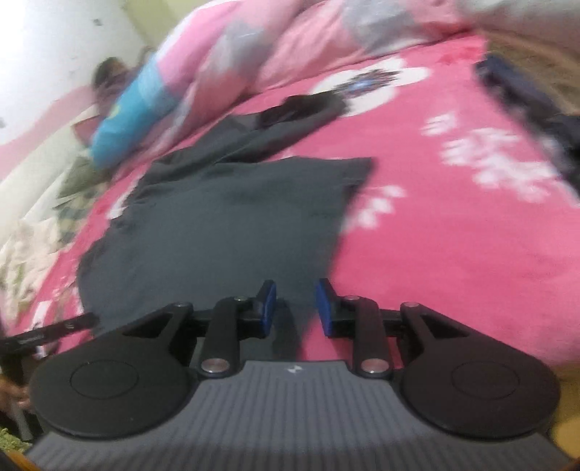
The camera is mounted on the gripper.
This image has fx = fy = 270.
Prompt: Estimate the real-world distance between the spot at (276,11) and the spot at (119,36). Use inches. Leave out the unit.
Response: 67.8

Prompt: Estimate the real-world distance between the spot at (324,197) and the spot at (269,121). Use inches. Leave out the unit.
Response: 9.6

Prompt: Estimate the real-world distance between the spot at (282,345) and the spot at (174,198). Use inches. Leave out the unit.
Response: 11.9

Prompt: Does the spot at (269,121) or the spot at (324,197) sit farther from the camera?
Response: spot at (269,121)

Prompt: Looking at this photo, would you say the spot at (230,9) is nearer to the camera than the spot at (119,36)? (Y/N)
Response: Y

Prompt: Please tell me the depth of the spot at (174,198) as seen from the camera. Use inches. Leave out the unit.
Response: 14.2

